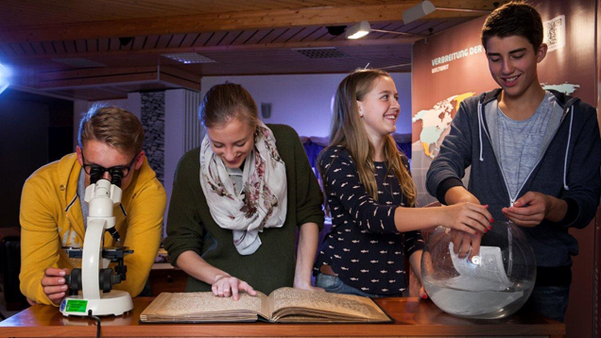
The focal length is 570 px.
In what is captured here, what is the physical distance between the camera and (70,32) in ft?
24.5

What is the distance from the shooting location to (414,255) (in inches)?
90.0

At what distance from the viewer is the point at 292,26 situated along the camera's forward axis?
22.7ft

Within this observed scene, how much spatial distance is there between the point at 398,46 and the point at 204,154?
618cm

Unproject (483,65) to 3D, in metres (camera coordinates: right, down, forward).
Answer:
(1.70, -0.96, 5.34)

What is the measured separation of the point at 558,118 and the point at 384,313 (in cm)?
88

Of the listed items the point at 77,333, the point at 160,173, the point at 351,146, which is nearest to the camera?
the point at 77,333

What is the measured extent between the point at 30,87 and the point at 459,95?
8.63 m

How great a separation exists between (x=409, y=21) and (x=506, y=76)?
3.59 meters

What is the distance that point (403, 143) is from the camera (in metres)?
9.48

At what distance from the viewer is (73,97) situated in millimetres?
12125

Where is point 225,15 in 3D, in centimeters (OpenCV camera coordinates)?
(-91, -186, 695)

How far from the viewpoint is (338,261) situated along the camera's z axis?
2.20 meters

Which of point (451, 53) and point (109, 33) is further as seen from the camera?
point (109, 33)

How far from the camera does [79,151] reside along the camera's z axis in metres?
1.94

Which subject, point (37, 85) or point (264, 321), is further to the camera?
point (37, 85)

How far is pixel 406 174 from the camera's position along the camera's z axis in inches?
92.7

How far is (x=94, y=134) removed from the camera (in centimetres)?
188

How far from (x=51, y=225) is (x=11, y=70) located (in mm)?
9637

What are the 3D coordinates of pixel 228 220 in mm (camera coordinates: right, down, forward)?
(-268, 191, 2131)

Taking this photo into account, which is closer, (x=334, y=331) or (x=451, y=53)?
(x=334, y=331)

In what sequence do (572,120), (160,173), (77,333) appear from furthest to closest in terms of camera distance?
(160,173)
(572,120)
(77,333)

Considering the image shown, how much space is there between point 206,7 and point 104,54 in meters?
2.92
